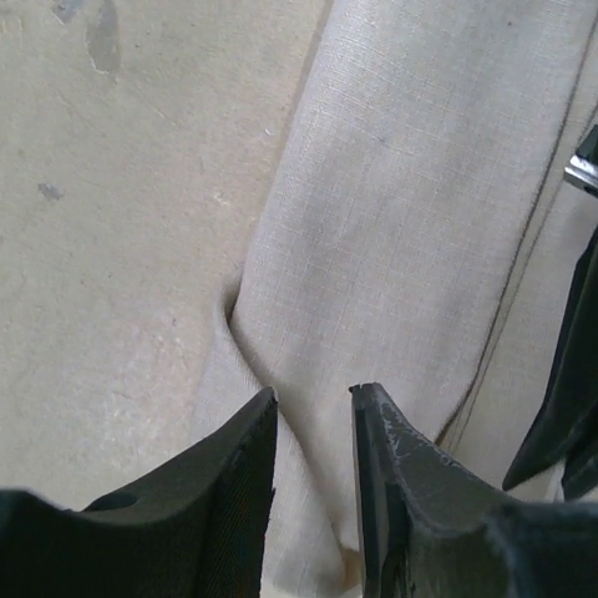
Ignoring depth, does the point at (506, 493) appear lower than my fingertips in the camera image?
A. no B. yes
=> B
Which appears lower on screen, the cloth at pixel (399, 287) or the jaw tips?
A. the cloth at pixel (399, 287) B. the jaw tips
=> B
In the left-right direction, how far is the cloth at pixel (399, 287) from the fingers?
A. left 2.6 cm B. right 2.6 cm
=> B
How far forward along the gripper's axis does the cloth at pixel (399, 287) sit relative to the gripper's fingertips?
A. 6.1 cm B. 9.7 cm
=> A
